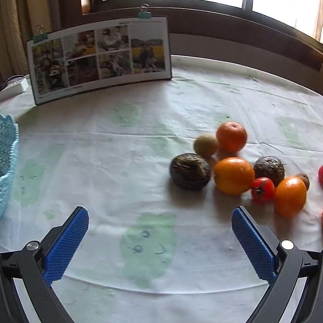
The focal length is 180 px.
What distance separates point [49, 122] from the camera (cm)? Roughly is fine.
24 cm.
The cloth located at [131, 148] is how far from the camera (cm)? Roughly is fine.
20 cm.
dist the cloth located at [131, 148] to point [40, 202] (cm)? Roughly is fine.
12 cm.
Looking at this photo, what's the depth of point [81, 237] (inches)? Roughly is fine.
4 in.
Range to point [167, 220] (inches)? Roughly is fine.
6 in.
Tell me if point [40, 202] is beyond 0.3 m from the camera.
Nope.
